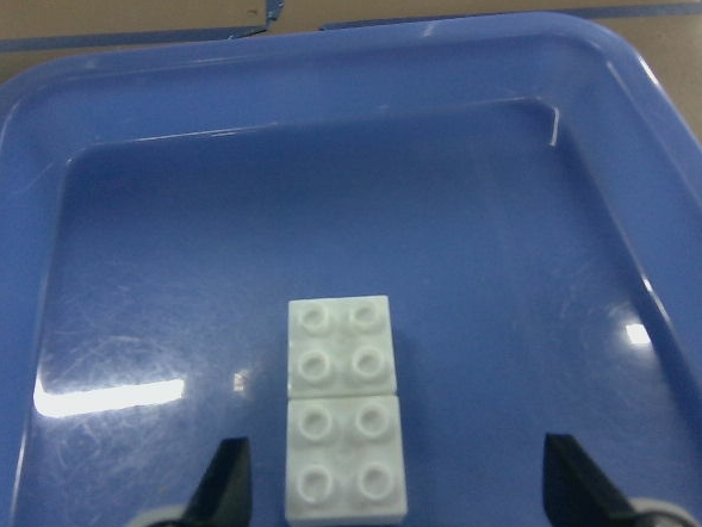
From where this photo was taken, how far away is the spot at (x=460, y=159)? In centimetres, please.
23.7
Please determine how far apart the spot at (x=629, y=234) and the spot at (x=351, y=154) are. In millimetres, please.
116
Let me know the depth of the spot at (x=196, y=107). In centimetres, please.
23.6
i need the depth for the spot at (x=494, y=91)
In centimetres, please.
25.3
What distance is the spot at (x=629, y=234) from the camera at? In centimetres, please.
21.3
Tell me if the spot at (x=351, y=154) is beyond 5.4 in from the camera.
Yes
